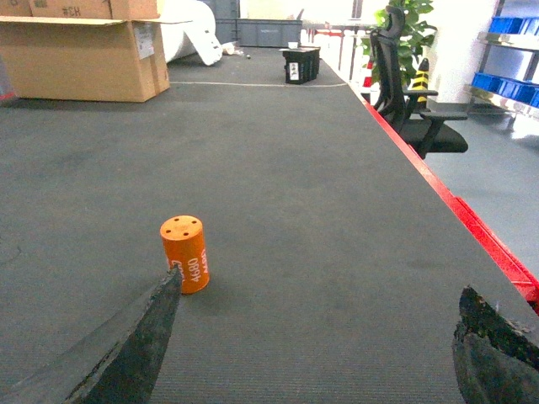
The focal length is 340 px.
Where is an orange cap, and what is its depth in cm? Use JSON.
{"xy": [182, 231], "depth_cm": 35.6}
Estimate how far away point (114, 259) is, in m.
0.437
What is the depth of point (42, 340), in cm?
33.2
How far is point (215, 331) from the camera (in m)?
0.345
